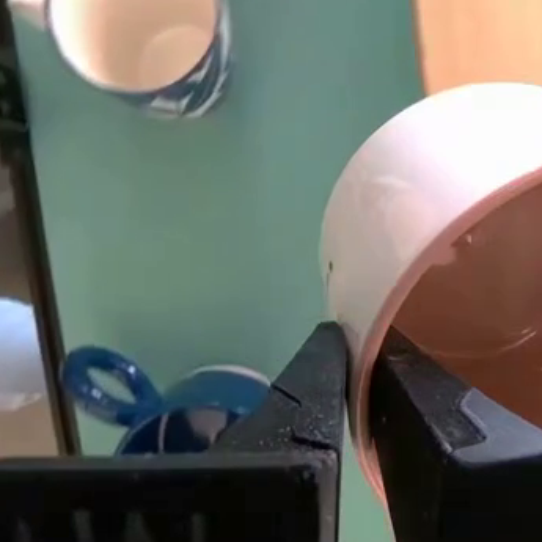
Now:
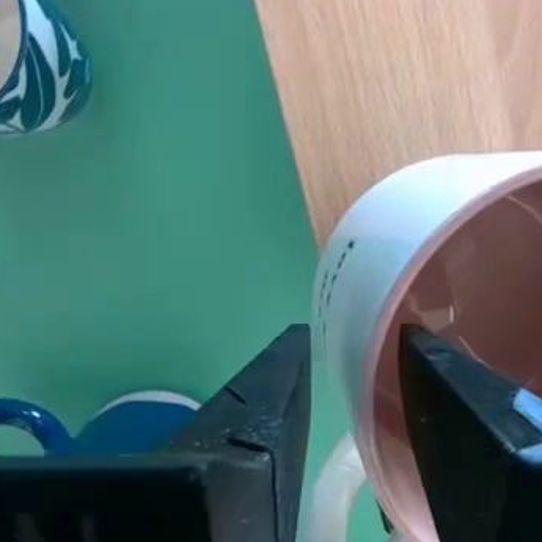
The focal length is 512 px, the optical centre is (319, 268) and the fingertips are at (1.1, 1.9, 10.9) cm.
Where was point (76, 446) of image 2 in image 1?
[163, 403]
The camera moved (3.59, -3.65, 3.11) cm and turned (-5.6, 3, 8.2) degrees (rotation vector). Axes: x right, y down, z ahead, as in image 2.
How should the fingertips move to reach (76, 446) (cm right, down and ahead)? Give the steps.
In image 1: (163, 403)
Lens distortion: small
Corrected for the turn = (163, 403) rotated by (5.6, -3, -8.2) degrees = (155, 375)
Disparity in x = 155 - 76 = 79 px
Pixels from centre = 155 - 319 = -164 px
Depth = (focal length × move right - pixels from centre × move ahead) / disparity = (512 × 3.59 - (-164) × 3.11) / 79 = (1838.08 - (-510.04)) / 79 = 2348.12 / 79 = 29.7 cm
Right of the camera ≈ -14.3 cm
Down from the camera ≈ 10.5 cm
From the fingertips = (right, down, depth) - fingertips = (-14.3, 10.5, 29.7) - (1.1, 1.9, 10.9) = (-15.4, 8.6, 18.8) cm
Between the fingers? no
